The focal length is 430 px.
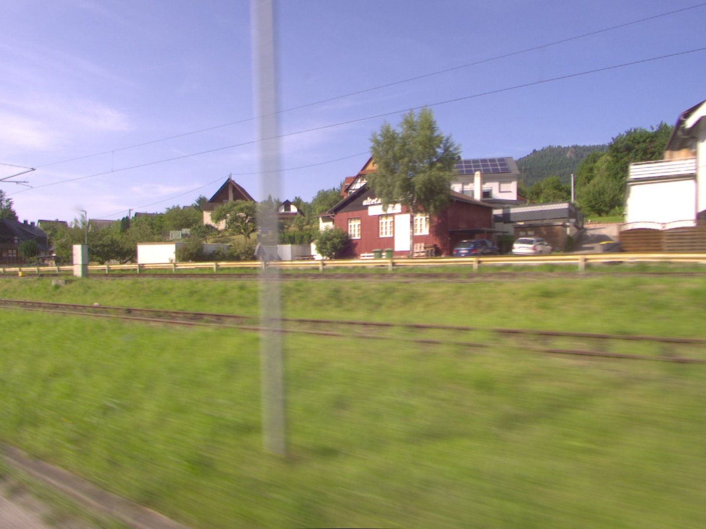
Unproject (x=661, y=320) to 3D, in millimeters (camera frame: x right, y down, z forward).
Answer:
(5547, 966, 7879)

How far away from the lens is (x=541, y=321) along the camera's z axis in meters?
8.40

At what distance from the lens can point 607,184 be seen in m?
68.9

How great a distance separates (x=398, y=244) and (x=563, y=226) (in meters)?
13.5

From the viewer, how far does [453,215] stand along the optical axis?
35.9m

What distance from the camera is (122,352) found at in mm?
5956

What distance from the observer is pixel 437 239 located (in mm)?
35631

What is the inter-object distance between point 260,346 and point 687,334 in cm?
670

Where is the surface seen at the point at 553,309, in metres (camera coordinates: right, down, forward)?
(4.33, 0.94, 9.44)

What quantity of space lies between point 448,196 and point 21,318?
28.2 meters

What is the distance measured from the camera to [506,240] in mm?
40811

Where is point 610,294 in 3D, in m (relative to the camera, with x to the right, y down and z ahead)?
(5.49, 0.62, 9.32)

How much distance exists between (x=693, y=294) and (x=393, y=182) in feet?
79.2

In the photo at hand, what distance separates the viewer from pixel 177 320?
375 inches

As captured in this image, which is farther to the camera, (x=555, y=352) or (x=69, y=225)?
(x=69, y=225)

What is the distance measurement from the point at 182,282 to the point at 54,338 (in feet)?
30.4

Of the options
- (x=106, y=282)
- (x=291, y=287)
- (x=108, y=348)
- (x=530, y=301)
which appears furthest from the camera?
(x=106, y=282)

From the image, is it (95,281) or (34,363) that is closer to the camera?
(34,363)

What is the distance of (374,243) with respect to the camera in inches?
1579

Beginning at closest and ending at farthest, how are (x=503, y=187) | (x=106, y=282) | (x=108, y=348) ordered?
(x=108, y=348) → (x=106, y=282) → (x=503, y=187)

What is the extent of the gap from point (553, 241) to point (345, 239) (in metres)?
18.1

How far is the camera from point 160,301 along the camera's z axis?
14236 mm

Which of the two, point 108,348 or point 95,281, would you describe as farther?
point 95,281
